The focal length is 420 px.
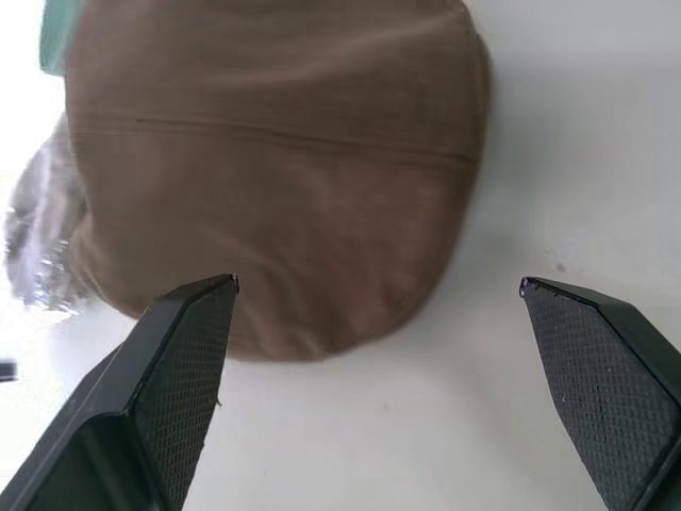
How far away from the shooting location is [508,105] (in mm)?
125

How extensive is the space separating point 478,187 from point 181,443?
0.103 m

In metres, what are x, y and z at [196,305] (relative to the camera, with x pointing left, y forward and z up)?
(0.026, 0.077, -0.009)

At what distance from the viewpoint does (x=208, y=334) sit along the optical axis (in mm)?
81

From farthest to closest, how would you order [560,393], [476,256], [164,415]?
[476,256]
[560,393]
[164,415]

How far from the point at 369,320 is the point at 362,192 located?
4.1 cm

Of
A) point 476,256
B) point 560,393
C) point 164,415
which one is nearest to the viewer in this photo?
point 164,415

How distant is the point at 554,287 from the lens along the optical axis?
0.293ft

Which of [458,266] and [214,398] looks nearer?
[214,398]

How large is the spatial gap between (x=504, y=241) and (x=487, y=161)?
25 mm

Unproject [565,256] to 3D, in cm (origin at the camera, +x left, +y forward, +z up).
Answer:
(-6.2, 11.4, 0.0)

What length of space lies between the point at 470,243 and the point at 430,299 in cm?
2.1

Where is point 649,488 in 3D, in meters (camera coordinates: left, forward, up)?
(-0.046, 0.062, -0.035)

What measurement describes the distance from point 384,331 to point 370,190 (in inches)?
1.78

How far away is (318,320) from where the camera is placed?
0.467 ft

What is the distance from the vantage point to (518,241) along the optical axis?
12.0 cm

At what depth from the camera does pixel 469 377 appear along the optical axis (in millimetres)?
118

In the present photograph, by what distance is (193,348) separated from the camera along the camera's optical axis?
7.3 centimetres

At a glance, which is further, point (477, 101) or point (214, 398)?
point (477, 101)

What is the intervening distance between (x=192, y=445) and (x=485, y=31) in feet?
0.452

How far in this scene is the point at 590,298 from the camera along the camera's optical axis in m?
0.079

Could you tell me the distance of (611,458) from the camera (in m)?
0.070

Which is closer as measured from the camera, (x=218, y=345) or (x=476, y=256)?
(x=218, y=345)
